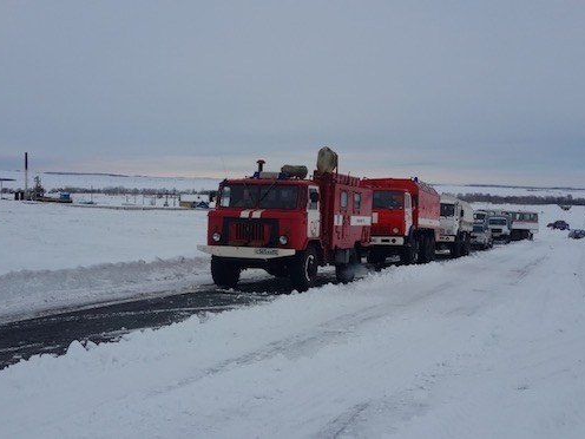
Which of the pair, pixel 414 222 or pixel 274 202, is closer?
pixel 274 202

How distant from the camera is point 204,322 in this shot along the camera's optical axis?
31.9 feet

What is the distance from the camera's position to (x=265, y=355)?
7.88 m

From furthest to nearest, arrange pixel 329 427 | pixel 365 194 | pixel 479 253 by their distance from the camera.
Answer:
pixel 479 253 → pixel 365 194 → pixel 329 427

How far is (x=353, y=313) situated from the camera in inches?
447

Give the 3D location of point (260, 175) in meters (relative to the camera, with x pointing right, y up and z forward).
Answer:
(-0.79, 1.07, 15.70)

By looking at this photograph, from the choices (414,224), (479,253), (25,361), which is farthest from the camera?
(479,253)

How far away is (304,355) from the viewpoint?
7.92m

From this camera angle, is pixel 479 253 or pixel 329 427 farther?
pixel 479 253

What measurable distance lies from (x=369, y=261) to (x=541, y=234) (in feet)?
169

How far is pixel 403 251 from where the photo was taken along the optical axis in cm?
2268

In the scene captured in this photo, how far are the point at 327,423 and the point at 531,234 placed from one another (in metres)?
54.5

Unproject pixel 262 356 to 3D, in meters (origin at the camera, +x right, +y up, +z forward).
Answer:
(-0.36, -1.66, 7.81)

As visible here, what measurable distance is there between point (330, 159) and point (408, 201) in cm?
722

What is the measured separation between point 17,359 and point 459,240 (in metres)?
25.2

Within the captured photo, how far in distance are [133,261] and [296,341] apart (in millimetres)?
9890

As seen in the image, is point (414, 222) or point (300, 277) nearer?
point (300, 277)

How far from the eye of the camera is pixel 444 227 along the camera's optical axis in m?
29.3

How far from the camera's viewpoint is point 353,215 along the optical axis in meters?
18.1

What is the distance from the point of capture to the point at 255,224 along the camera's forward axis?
14.7 m

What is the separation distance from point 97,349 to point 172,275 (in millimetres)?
10346

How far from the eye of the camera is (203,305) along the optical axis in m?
12.4

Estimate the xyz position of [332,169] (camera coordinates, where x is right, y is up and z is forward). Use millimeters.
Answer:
(1023, 1298, 16751)
